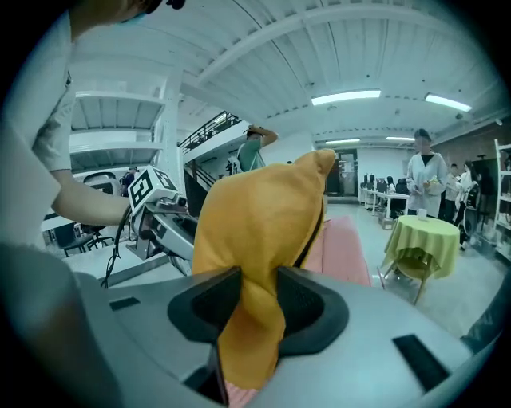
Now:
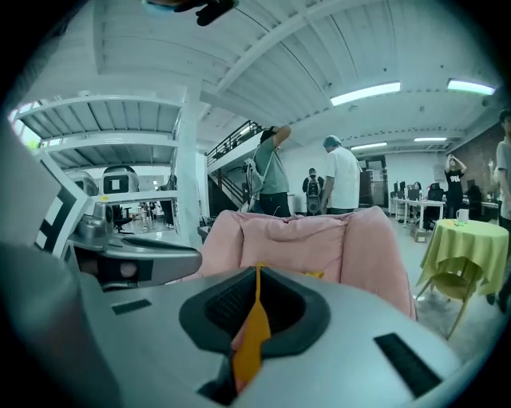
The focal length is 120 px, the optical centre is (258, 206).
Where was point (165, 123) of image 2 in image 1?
[144, 120]
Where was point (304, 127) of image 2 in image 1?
[282, 121]
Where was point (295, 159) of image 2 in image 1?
[272, 152]
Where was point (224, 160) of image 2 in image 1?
[199, 151]
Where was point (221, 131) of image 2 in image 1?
[194, 119]
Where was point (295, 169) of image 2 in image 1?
[271, 161]
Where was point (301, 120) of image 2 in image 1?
[280, 114]
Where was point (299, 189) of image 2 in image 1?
hidden
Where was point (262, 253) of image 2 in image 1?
hidden
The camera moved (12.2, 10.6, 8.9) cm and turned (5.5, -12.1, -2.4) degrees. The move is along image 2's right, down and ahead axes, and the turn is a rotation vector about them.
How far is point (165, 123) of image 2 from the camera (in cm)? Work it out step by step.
Match in image 1: (144, 120)
Lens distortion: too large to triangulate
Depth by eye ~ 102.1 cm
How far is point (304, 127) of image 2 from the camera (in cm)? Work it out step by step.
Match in image 1: (282, 121)
Lens distortion: too large to triangulate
Depth by eye ~ 281.7 cm
